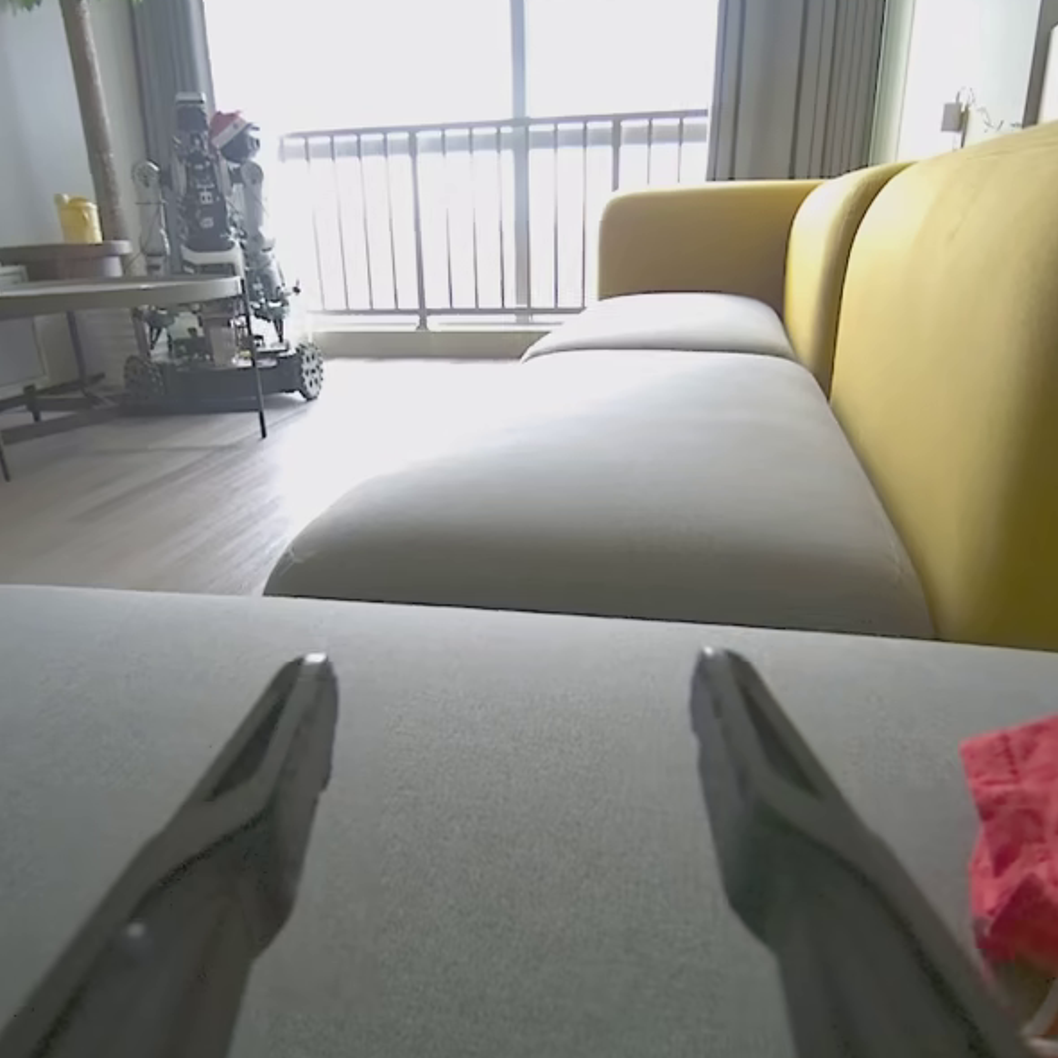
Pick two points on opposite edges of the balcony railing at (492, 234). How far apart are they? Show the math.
Real span ≈ 77.0 cm
Edges: (486, 122), (497, 318)
Span in pixels = √((497 - 486)² + (318 - 122)²) = 196 px
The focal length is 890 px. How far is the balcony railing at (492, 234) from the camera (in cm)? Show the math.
Depth = focal length × real span / span in pixels = 890 × 77.0 / 196 = 349.6 cm
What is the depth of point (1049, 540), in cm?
57.0
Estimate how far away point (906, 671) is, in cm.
45.8
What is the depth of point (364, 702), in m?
0.441
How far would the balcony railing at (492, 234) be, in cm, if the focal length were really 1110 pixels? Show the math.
Depth = focal length × real span / span in pixels = 1110 × 77.0 / 196 = 436.1 cm
